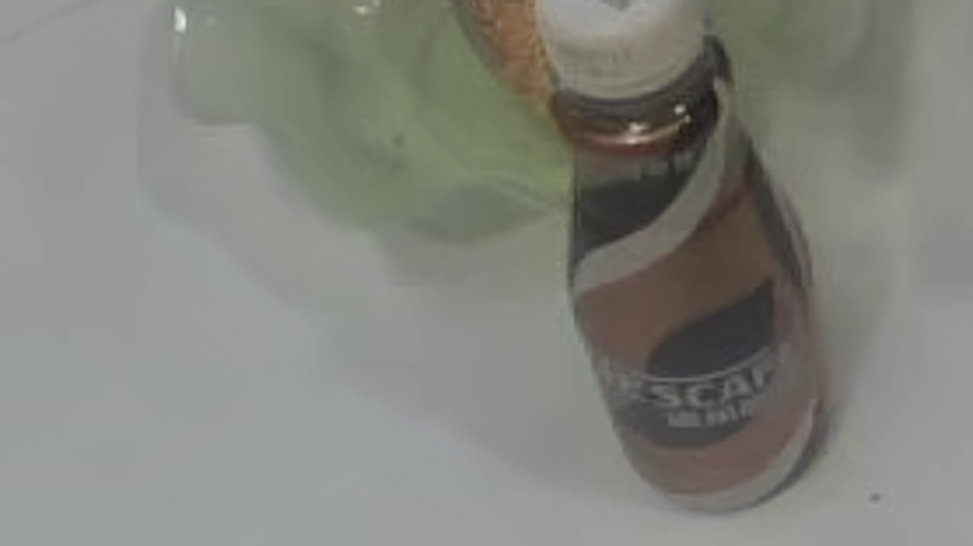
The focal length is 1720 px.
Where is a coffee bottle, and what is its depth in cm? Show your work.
Position in the image: (691, 253)
Edges: (570, 229), (786, 203)
Apparent size = √((786 − 570)² + (229 − 203)²) = 218 px
Real size ≈ 4.9 cm
Distance from the camera = focal length × real size ÷ apparent size = 1720 × 4.9 ÷ 218 = 38.7 cm
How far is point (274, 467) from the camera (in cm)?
49.5
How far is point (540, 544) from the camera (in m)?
0.464
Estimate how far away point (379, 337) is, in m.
0.510
